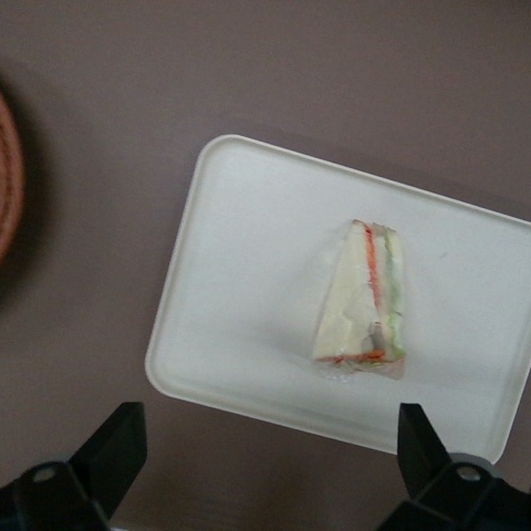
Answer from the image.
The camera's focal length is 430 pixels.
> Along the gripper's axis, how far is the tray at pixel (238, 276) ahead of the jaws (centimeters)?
26.9 centimeters
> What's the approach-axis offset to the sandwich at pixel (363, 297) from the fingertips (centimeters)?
25.4 centimeters
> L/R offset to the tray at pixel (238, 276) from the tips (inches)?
left by 2.2 inches
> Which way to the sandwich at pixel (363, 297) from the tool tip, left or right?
right
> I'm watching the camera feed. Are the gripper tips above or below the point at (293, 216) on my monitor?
below
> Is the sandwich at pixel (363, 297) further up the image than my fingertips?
yes
